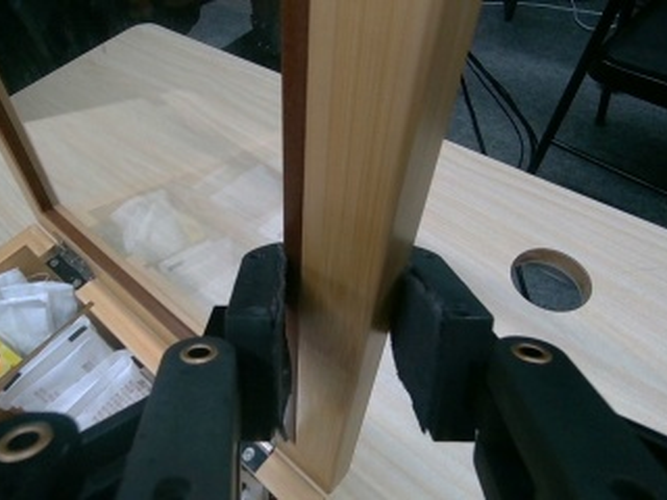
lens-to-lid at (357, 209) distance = 2.9 in
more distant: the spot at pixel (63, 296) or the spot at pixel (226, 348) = the spot at pixel (63, 296)
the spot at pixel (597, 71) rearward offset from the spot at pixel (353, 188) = 31.4 in
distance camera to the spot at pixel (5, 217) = 14.4 in
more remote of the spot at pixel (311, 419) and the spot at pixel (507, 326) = the spot at pixel (507, 326)
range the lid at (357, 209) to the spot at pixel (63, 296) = 8.6 in
